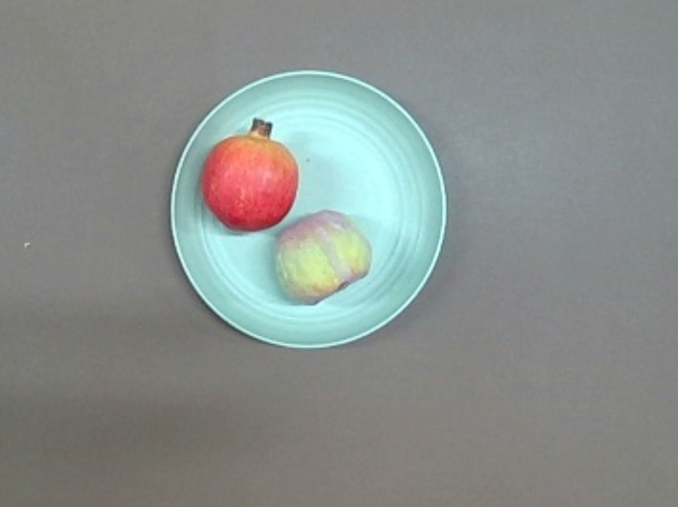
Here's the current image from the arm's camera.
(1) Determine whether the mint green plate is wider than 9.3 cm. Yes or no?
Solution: yes
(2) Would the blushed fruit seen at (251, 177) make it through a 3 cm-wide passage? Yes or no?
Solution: no
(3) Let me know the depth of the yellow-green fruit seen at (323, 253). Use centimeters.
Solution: 55.9 cm
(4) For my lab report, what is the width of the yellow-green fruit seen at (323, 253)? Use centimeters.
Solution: 7.2 cm
